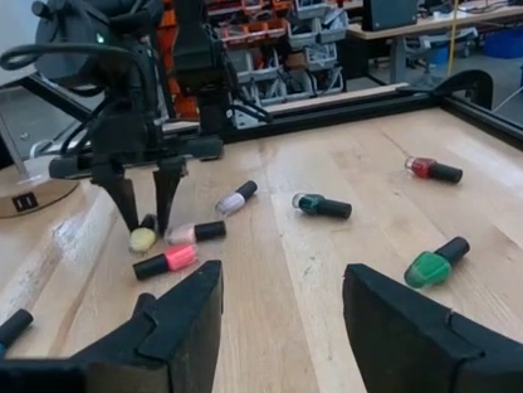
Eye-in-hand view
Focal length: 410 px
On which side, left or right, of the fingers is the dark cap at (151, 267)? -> left
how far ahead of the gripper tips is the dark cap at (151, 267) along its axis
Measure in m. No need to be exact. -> 0.23 meters
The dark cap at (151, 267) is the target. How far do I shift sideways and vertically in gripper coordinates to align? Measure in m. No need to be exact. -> 0.09 meters to the left; 0.13 meters down
